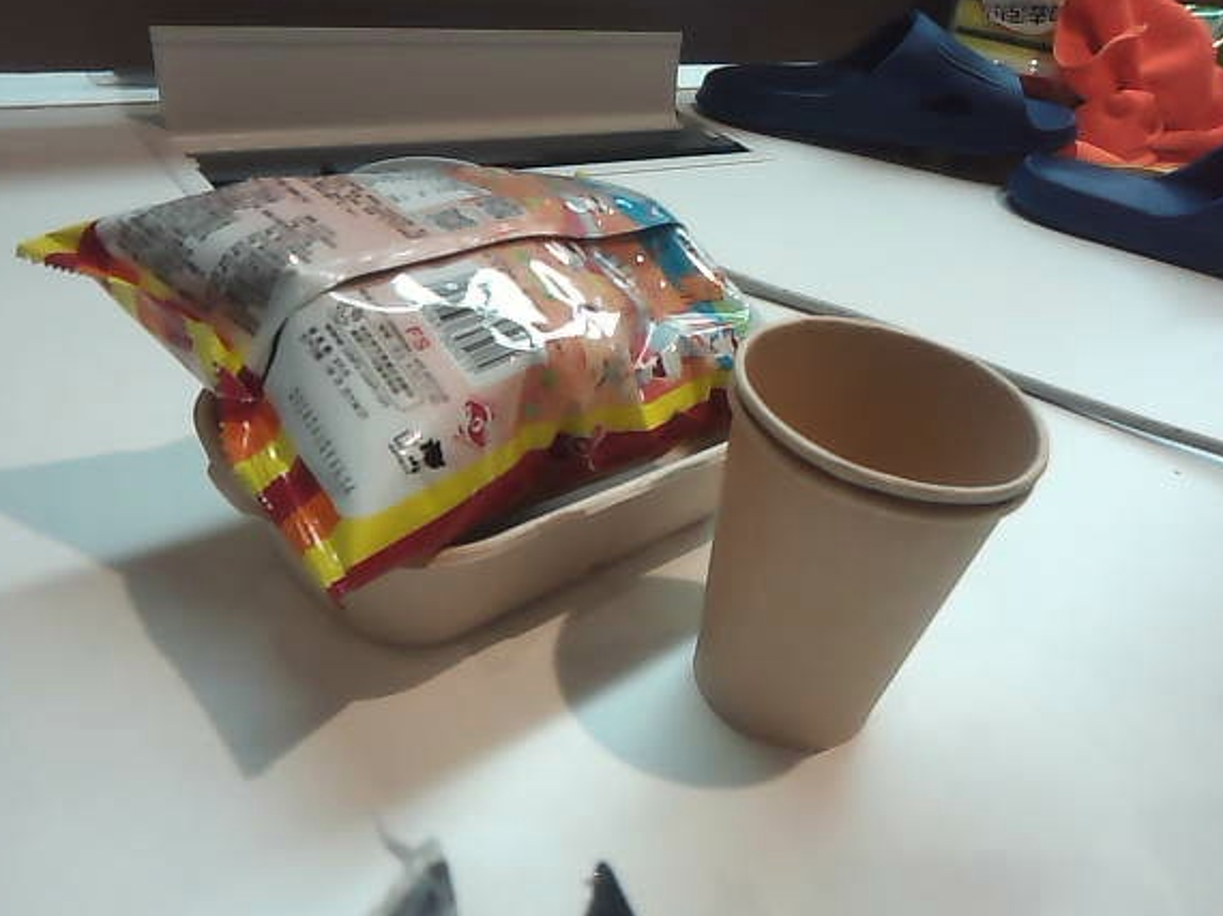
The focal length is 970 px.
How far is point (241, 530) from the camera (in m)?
0.306
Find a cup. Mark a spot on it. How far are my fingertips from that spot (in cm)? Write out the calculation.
Where the fingertips would meet: pixel (517, 899), depth ~ 9.5 cm
Cup: pixel (882, 451), depth ~ 27.1 cm
Forward = object depth - fingertip depth = 27.1 - 9.5 = 17.6 cm
Right of the fingertips ~ 8.4 cm
Down from the fingertips ~ -5.4 cm
Distance = sqrt(forward**2 + right**2 + down**2) = sqrt(17.6**2 + 8.4**2 + (-5.4)**2) = 20.2 cm
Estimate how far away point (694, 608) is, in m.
0.309
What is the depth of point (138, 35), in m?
0.553
